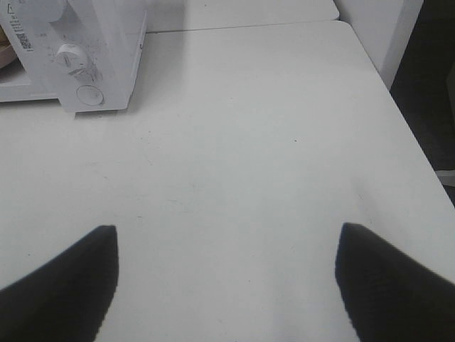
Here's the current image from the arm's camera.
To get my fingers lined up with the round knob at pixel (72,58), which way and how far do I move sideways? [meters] The off-center distance of the round knob at pixel (72,58) from the gripper centerline is 0.184 meters left.
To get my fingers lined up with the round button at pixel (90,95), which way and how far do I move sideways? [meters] The off-center distance of the round button at pixel (90,95) from the gripper centerline is 0.185 meters left.
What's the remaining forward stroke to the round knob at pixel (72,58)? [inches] Measured along the approach axis, the fingertips are short of the round knob at pixel (72,58) by 14.1 inches.
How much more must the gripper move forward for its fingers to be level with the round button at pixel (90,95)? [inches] The gripper's remaining advance to be level with the round button at pixel (90,95) is 16.0 inches.
